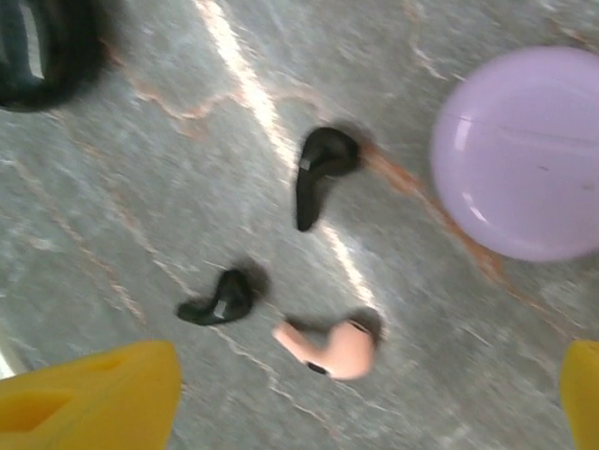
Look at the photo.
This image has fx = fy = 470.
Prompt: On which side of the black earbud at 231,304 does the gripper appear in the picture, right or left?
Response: right

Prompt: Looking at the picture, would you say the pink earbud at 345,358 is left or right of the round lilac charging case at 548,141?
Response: left

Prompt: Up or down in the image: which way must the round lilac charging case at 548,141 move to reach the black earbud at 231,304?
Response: down

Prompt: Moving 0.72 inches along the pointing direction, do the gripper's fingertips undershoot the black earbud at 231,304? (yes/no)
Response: yes

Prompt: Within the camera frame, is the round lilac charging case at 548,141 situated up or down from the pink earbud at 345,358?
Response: up

